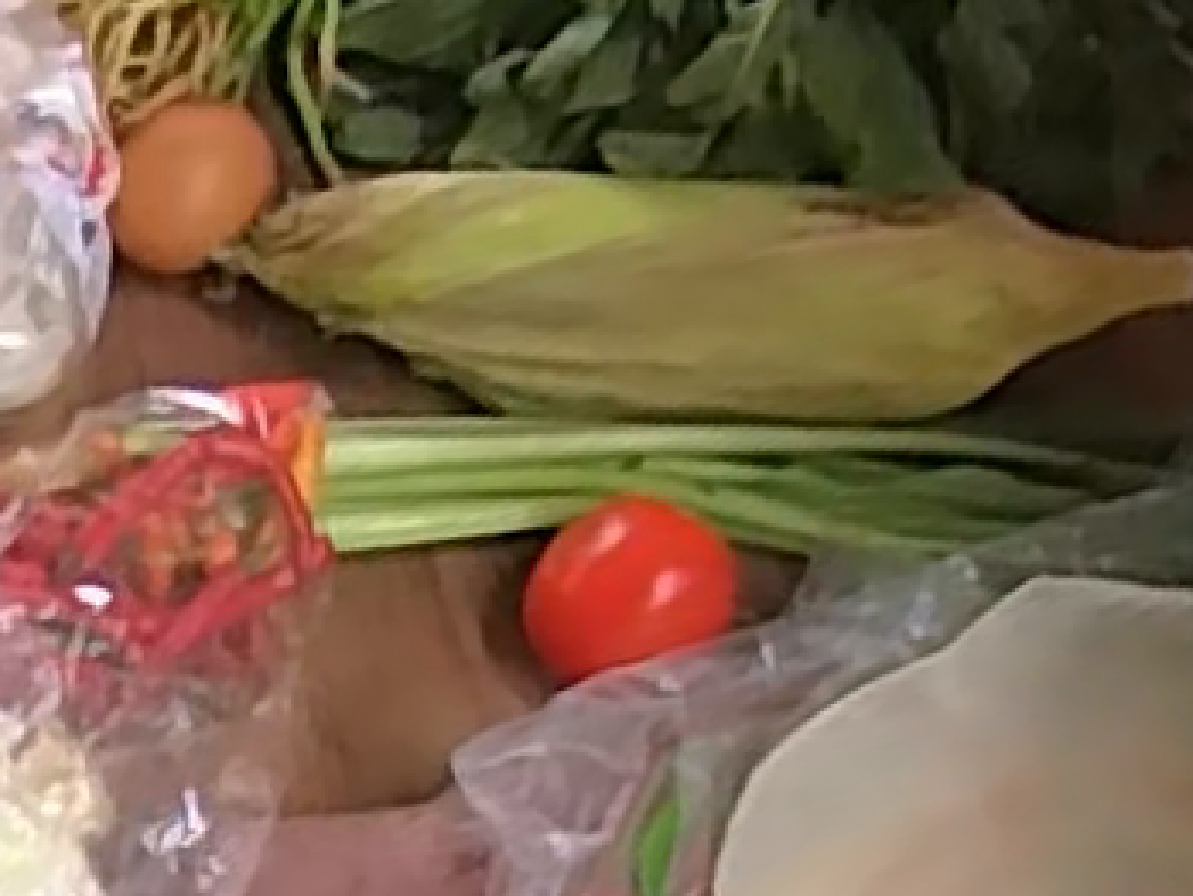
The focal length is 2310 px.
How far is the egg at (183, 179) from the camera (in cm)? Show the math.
Opposite edges: (191, 100), (191, 275)
Actual span ~ 4.9 cm
Apparent span = 275 - 100 = 175 px
Depth = focal length * actual span / apparent span = 2310 * 4.9 / 175 = 64.7 cm
